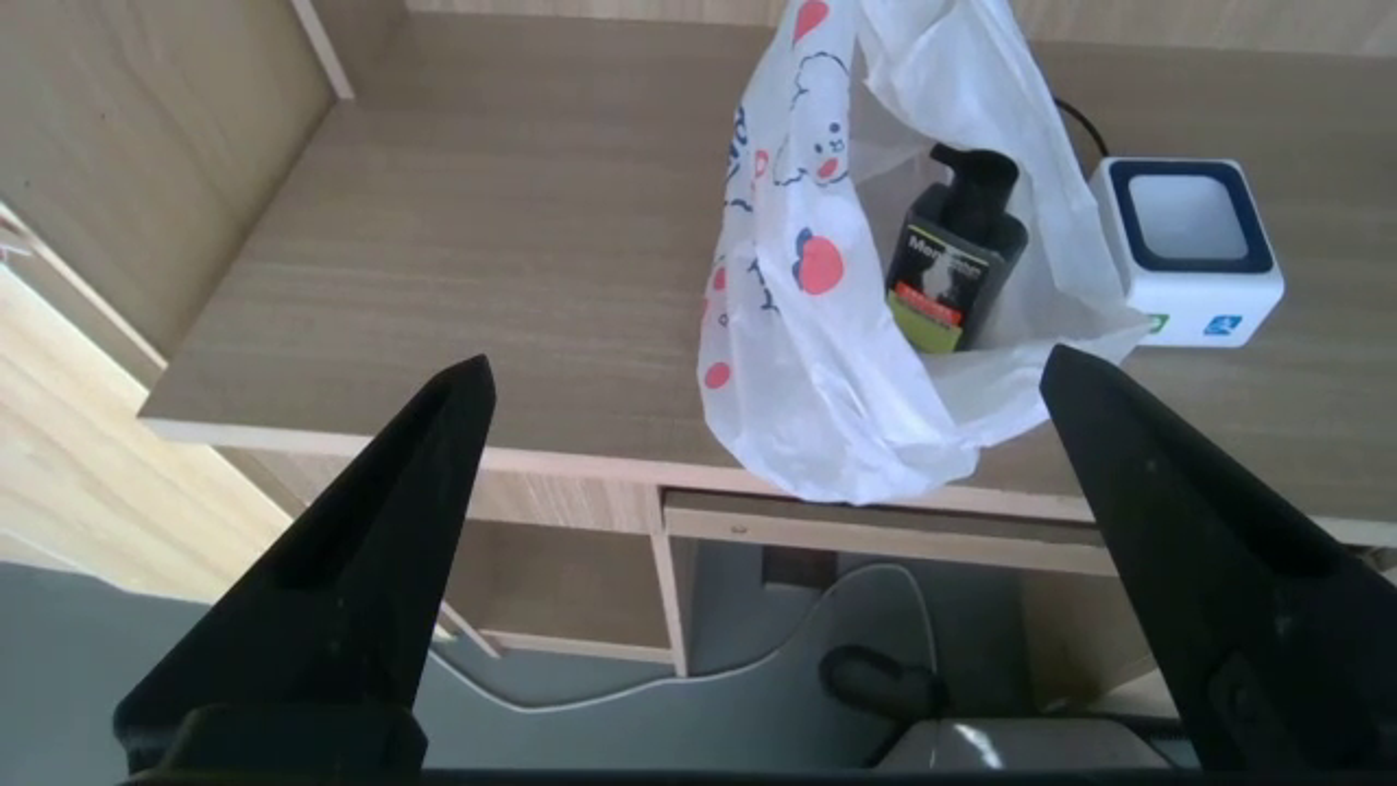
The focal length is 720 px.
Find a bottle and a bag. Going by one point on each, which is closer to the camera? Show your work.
Bottle: at (963, 241), depth ≈ 38.4 cm
Bag: at (856, 422), depth ≈ 33.6 cm
Compare the depths: 33.6 < 38.4
Closer to the camera: bag
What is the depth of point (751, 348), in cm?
39.1
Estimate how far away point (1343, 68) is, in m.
0.65
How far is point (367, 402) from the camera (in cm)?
44.4
